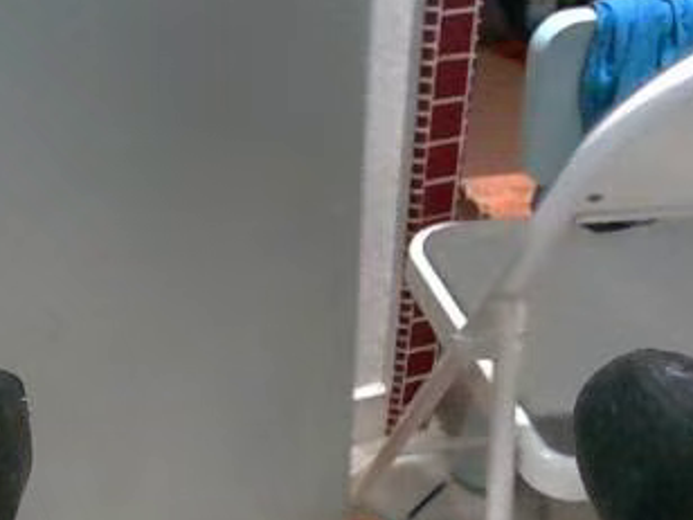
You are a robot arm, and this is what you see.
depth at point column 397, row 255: 121 centimeters
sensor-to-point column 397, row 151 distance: 114 centimeters
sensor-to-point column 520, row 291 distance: 72 centimeters
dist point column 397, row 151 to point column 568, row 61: 25 centimeters
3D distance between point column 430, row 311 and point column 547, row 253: 27 centimeters
